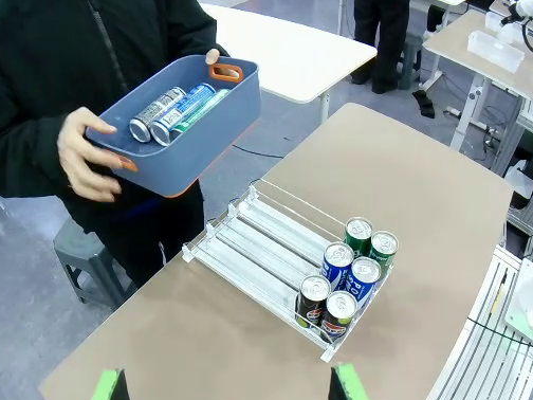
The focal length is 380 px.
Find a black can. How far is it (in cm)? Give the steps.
Position in the image: (316, 289)
Endpoints: (297, 296), (324, 306)
Apparent span = √((324 − 297)² + (306 − 296)²) = 29 px
True span ≈ 4.8 cm
Depth = focal length × true span ÷ apparent span = 380 × 4.8 ÷ 29 = 62.9 cm
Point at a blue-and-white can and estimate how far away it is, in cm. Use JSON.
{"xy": [366, 269], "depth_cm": 61.2}
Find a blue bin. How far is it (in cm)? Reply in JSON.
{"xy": [166, 170], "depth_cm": 55.3}
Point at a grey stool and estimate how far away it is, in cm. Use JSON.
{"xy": [81, 252], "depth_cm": 145.5}
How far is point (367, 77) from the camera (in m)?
2.704
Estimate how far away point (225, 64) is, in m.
0.657
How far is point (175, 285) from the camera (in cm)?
78.9
